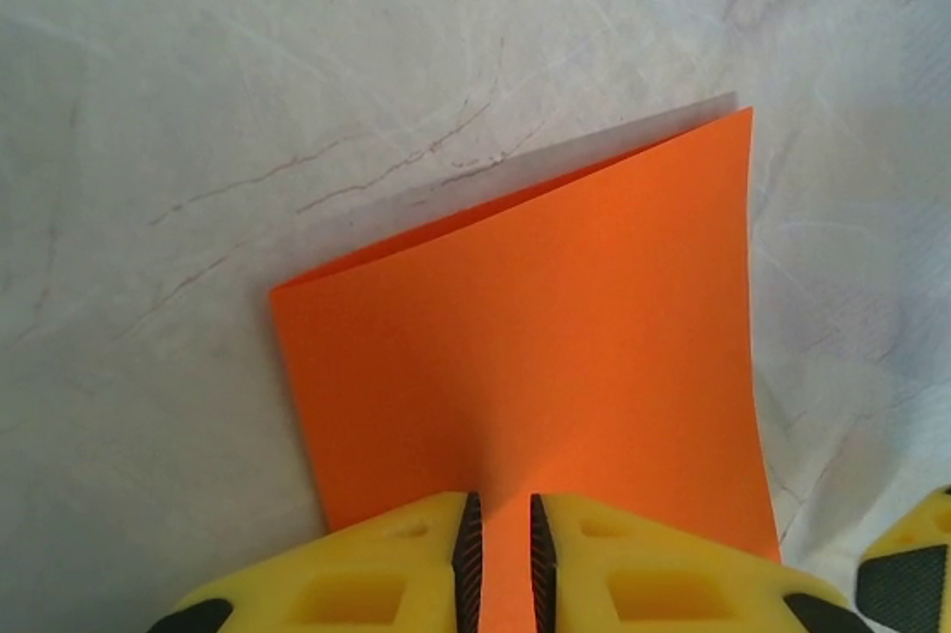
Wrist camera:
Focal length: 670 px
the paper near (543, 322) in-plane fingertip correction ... 6 mm to the right / 23 mm up
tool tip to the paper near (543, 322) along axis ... 17 mm
